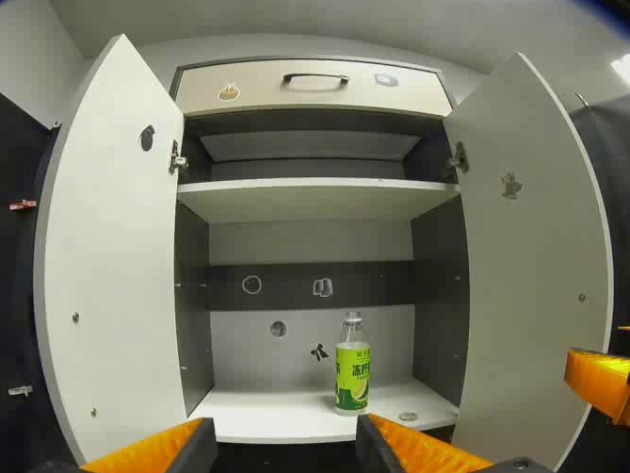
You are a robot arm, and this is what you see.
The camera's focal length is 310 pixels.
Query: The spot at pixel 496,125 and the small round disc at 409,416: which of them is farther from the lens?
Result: It's the small round disc at 409,416.
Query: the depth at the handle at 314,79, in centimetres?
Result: About 49.3 cm.
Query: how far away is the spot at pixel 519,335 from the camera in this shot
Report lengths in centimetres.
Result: Approximately 30.9 cm.
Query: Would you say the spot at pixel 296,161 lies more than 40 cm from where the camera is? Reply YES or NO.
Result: YES.
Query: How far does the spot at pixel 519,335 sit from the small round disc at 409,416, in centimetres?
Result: Just about 27.1 cm.
